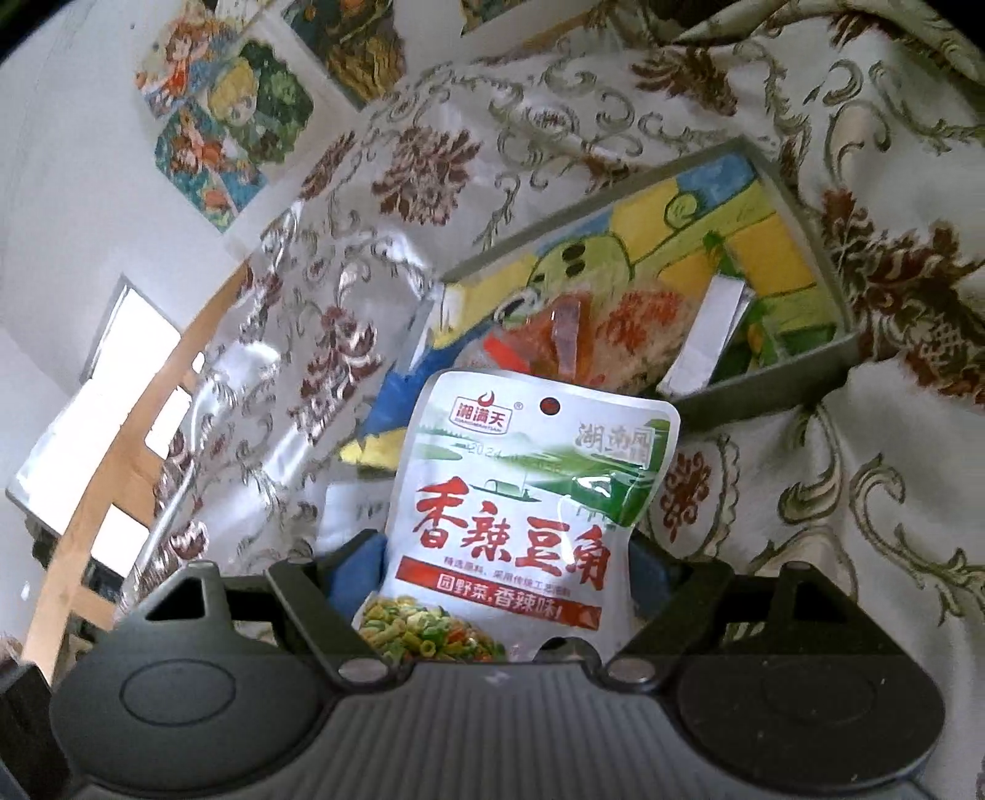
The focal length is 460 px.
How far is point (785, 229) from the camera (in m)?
0.236
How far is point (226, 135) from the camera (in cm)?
81.4
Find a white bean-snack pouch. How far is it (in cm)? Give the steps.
Location: (524, 505)
Endpoints: (394, 486), (629, 538)
Apparent size = sqrt((629 - 394)^2 + (538 - 486)^2) = 241 px
Actual size ≈ 7.4 cm
Distance = focal length * actual size / apparent size = 460 * 7.4 / 241 = 14.1 cm
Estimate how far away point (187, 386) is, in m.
0.681
